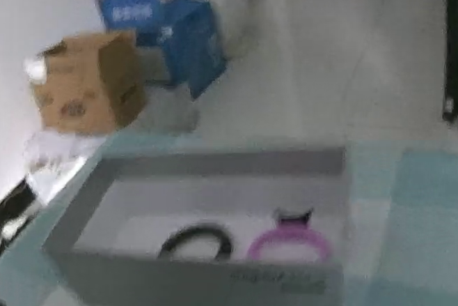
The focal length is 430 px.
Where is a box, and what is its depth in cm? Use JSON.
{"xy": [134, 200], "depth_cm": 34.0}
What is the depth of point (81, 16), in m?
1.241
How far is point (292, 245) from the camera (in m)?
0.281
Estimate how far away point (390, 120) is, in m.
1.047
